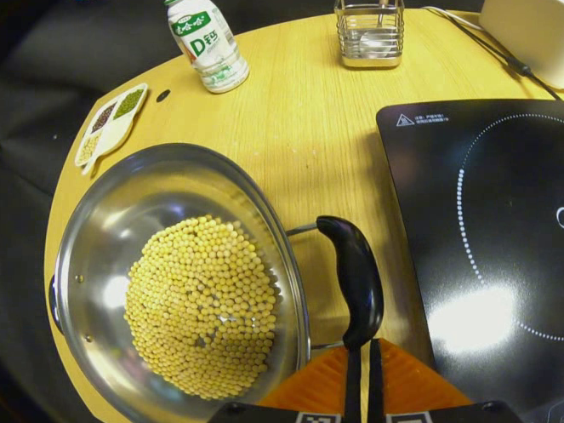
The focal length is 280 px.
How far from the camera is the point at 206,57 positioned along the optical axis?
0.272 m

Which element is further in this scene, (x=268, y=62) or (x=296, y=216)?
(x=268, y=62)

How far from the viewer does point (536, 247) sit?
107 mm

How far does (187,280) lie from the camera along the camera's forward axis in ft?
0.780

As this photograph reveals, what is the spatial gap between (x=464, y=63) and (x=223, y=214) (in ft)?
1.147

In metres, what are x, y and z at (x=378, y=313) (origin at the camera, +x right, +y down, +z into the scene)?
(0.045, 0.058, 0.120)

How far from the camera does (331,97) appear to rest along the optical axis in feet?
0.894

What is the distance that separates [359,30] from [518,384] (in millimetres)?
380

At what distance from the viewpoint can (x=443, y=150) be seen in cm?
15.1

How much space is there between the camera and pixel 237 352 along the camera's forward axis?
0.197 metres

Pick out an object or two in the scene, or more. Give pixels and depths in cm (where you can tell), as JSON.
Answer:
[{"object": "wooden table", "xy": [320, 128], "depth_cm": 25.8}, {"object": "black induction cooktop", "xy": [532, 230], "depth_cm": 11.2}, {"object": "steel pot", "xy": [97, 248]}, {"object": "small divided dish", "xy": [111, 124]}, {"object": "drink bottle", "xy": [207, 39], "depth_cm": 24.8}, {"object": "wire holder", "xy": [369, 35]}]

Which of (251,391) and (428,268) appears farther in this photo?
(251,391)

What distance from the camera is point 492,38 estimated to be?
0.807 feet

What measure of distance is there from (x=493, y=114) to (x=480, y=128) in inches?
0.97

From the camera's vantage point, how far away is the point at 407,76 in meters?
0.257

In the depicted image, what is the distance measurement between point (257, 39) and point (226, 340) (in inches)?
19.38

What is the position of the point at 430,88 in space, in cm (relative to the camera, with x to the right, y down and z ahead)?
(15.3, -16.0, 24.1)
